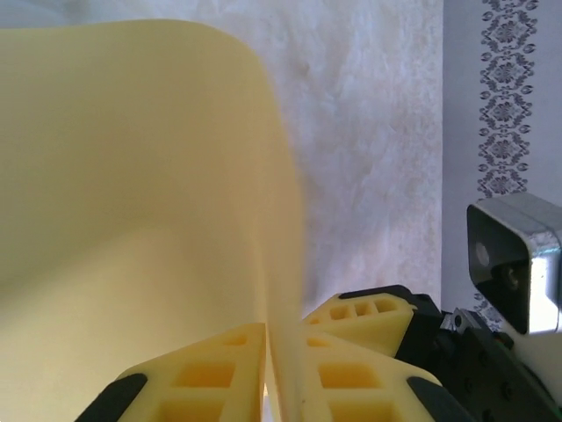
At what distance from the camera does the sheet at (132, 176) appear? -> 12.5 cm
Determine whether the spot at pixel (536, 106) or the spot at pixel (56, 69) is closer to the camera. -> The spot at pixel (56, 69)
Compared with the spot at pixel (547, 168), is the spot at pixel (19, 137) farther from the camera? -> No
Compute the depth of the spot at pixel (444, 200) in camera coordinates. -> 55.6 cm
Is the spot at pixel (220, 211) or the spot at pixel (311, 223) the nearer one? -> The spot at pixel (220, 211)
